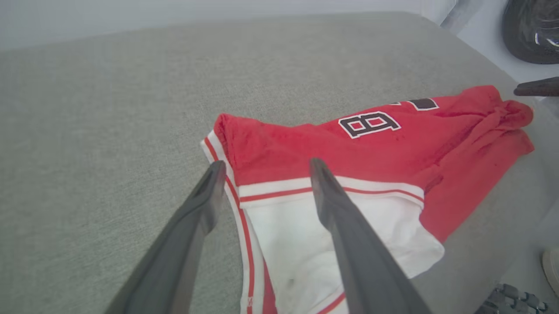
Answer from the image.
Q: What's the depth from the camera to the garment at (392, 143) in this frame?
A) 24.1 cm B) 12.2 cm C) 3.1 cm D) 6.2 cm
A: A
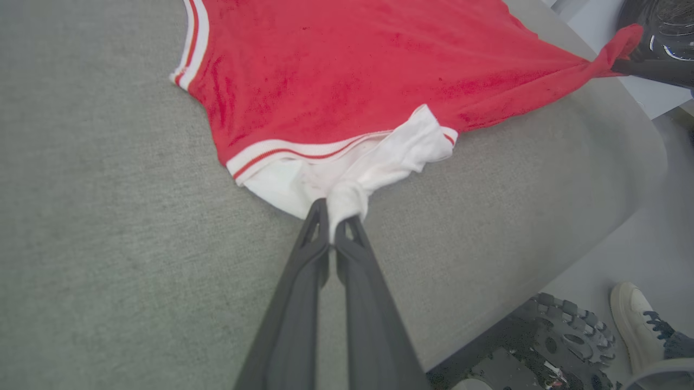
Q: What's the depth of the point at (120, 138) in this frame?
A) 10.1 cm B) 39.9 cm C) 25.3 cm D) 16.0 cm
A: D
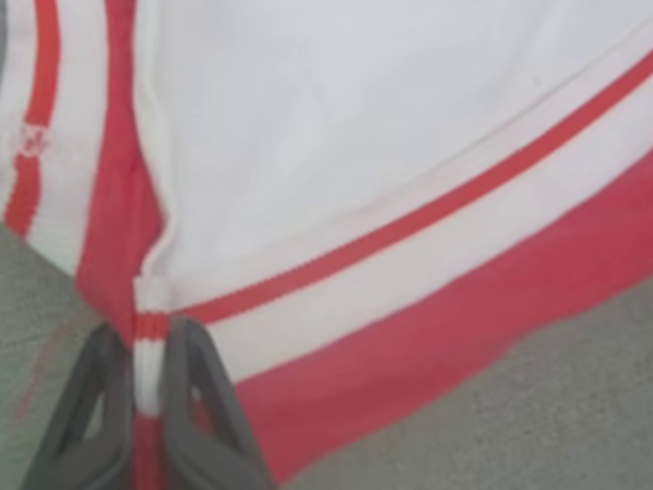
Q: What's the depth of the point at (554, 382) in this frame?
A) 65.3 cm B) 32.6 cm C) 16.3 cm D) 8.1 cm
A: C
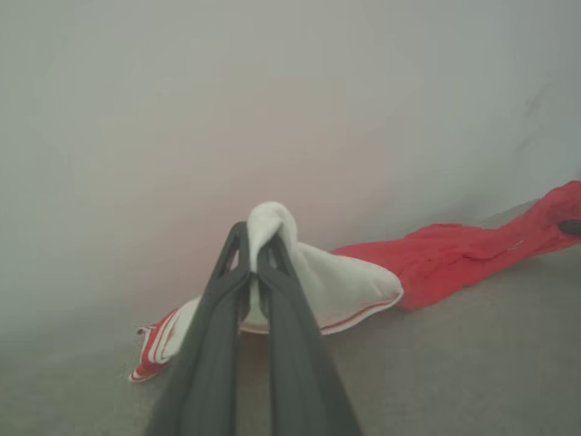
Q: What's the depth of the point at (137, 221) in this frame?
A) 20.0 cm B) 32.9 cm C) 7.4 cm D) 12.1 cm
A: B
